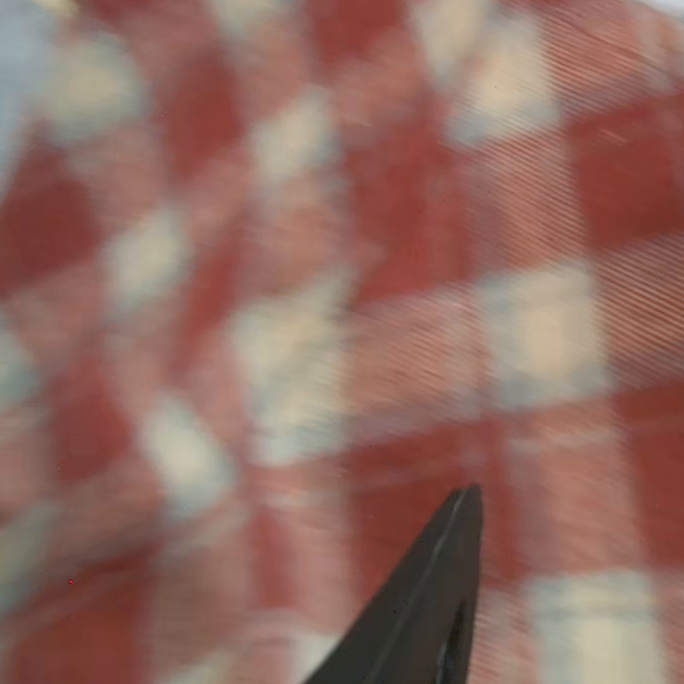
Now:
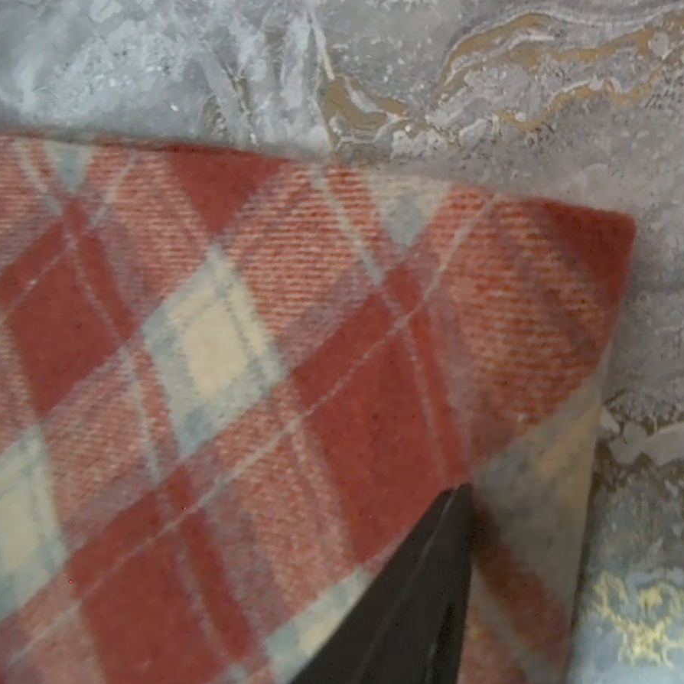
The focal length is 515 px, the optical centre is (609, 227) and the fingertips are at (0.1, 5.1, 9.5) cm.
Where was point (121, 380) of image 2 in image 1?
out of view
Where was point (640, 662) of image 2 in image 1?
out of view
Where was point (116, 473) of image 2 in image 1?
[683, 339]
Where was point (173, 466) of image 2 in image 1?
out of view
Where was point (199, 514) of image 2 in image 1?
out of view
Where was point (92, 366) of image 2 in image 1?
[661, 233]
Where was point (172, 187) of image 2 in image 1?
out of view
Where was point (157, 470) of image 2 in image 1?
out of view
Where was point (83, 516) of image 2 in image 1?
[640, 361]
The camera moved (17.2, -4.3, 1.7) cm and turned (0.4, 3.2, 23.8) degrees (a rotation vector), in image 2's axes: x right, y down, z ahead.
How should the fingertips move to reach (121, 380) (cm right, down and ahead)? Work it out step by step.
Match in image 1: out of view, so can't triangulate
Depth ≈ 15.4 cm
Right of the camera ≈ -14.6 cm
Down from the camera ≈ 4.3 cm
Offset = (right, down, depth) − fingertips = (-14.6, 4.3, 15.4) − (0.1, 5.1, 9.5) = (-14.7, -0.8, 5.9) cm
Between the fingers? no
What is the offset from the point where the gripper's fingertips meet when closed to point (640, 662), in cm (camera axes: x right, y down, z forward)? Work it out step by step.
Match in image 1: out of view, so can't triangulate
Depth ≈ 11.1 cm
Right of the camera ≈ 0.7 cm
Down from the camera ≈ 8.8 cm
Offset = (right, down, depth) − fingertips = (0.7, 8.8, 11.1) − (0.1, 5.1, 9.5) = (0.6, 3.7, 1.6) cm
Between the fingers? no
